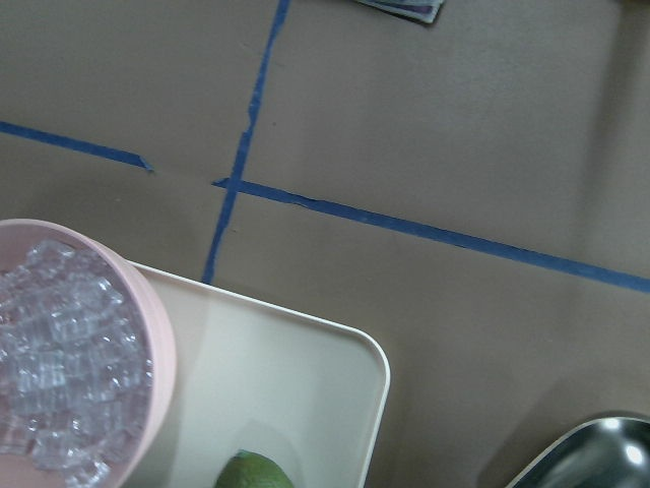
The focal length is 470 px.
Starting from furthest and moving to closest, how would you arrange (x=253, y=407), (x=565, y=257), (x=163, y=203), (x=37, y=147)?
(x=37, y=147) → (x=163, y=203) → (x=253, y=407) → (x=565, y=257)

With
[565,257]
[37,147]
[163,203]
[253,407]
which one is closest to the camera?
[565,257]

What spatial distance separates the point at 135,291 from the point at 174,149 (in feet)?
0.478

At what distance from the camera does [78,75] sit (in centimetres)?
42.8

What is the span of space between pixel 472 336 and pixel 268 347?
0.157 metres

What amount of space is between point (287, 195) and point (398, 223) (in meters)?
0.093

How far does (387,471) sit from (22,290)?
0.961 feet

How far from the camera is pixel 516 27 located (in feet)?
1.202

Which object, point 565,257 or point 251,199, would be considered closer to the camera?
point 565,257

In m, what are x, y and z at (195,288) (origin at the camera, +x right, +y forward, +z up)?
(-0.107, 0.385, -0.037)

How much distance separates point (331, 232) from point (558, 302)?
177 mm

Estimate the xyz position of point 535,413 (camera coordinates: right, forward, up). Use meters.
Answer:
(0.152, 0.339, -0.124)

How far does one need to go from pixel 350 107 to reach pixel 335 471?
0.284 metres

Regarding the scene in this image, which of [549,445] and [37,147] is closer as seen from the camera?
[549,445]

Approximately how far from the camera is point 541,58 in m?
0.361

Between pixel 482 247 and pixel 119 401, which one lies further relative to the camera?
pixel 482 247

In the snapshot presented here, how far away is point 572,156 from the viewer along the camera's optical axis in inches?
13.84

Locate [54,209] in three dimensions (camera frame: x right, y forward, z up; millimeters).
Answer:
(-243, 420, 29)

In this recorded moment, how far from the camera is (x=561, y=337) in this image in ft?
1.120

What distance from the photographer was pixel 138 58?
0.419m

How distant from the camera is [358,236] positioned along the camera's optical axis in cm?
37.3

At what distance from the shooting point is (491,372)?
34.6cm

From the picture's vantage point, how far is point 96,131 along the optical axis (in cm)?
41.9
